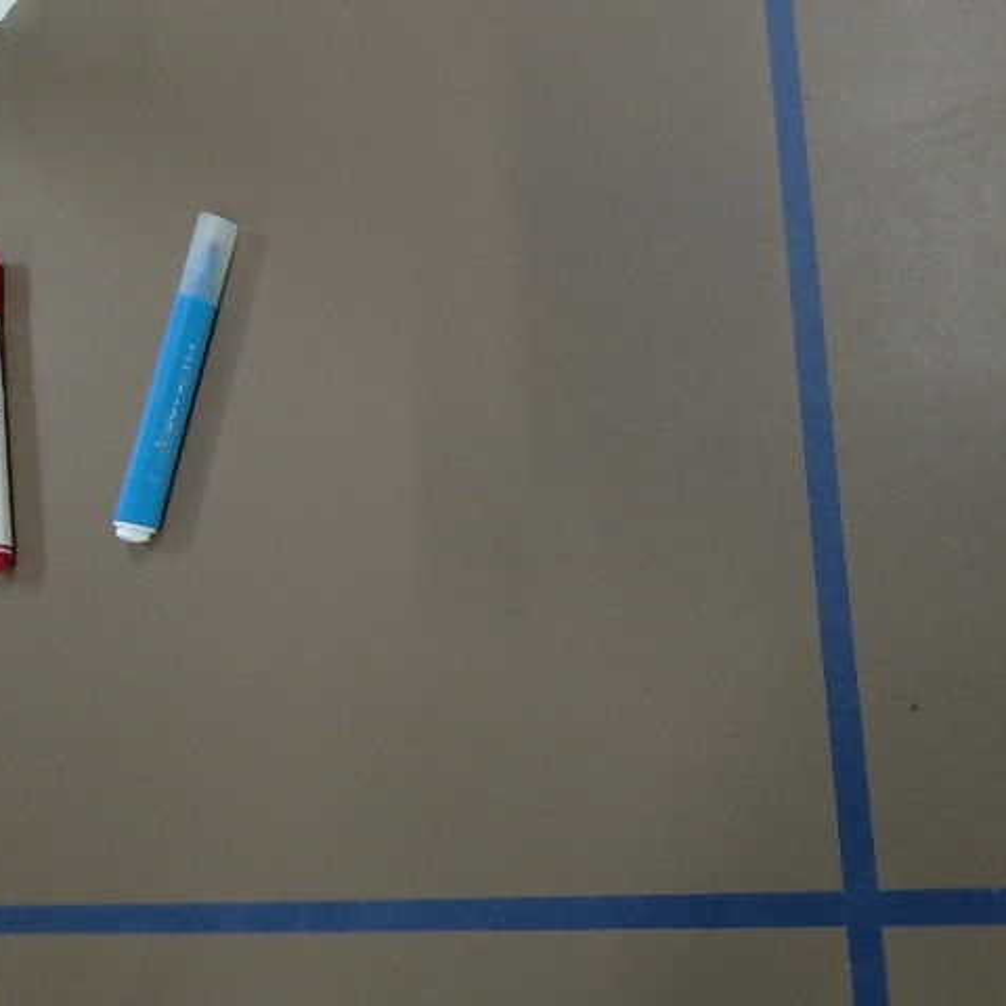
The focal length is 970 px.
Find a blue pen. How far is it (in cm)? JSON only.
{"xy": [145, 493], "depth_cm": 36.7}
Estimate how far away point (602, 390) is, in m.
0.34
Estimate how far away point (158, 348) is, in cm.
39.5
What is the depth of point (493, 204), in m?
0.37
